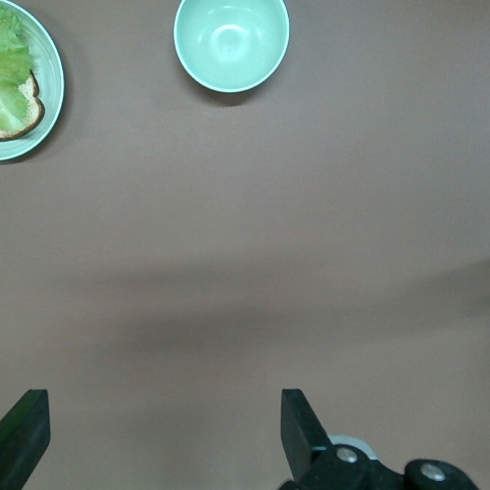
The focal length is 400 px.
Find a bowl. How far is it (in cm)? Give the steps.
Location: (230, 41)
Endpoints: (176, 46), (286, 46)
Size in pixels = 286 − 176 = 110 px
True size ≈ 13.3 cm
Depth = focal length × true size / size in pixels = 400 × 13.3 / 110 = 48.4 cm
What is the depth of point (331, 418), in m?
0.601
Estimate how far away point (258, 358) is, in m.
0.585
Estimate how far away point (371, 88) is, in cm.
51.7
